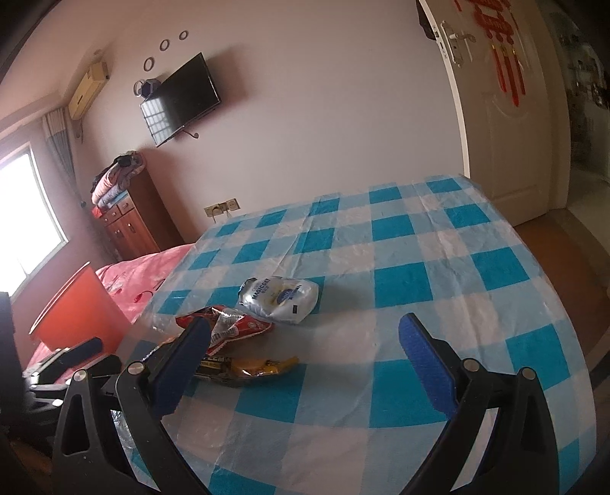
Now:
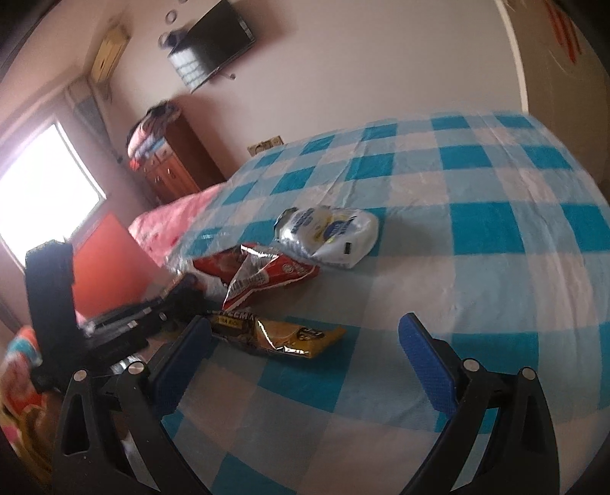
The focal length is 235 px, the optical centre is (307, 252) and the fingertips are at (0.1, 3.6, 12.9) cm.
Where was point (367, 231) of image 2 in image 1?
[309, 296]
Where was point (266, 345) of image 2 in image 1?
[243, 375]
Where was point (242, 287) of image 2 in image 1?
[219, 338]
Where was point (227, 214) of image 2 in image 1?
[194, 278]
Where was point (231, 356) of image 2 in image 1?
[212, 392]
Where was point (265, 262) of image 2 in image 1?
[233, 320]
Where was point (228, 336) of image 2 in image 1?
[210, 375]
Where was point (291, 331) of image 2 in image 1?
[261, 362]
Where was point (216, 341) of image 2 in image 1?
[198, 381]
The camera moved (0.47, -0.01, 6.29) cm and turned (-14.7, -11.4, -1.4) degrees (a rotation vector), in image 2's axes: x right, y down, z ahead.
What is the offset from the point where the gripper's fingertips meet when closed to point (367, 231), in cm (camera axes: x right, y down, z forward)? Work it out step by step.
Match in image 1: (309, 296)
Lens distortion: too large to triangulate
Depth ≈ 16.2 cm
Right of the camera = (x - centre x) × depth / focal length = (367 - 307) × 16.2 / 235 = 4.1 cm
Down from the camera = (y - centre y) × depth / focal length = (231 - 252) × 16.2 / 235 = -1.4 cm
From the fingertips = (right, down, depth) - fingertips = (4.1, -1.4, 16.2) - (0.1, 3.6, 12.9) = (4.0, -5.0, 3.3) cm
Is that point where the fingertips would close? no
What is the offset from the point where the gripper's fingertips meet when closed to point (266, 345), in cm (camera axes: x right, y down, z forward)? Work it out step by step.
Match in image 1: (243, 375)
Lens distortion: too large to triangulate
Depth ≈ 14.1 cm
Right of the camera ≈ -2.6 cm
Down from the camera ≈ 6.0 cm
From the fingertips = (right, down, depth) - fingertips = (-2.6, 6.0, 14.1) - (0.1, 3.6, 12.9) = (-2.7, 2.4, 1.2) cm
Is that point where the fingertips would close? no
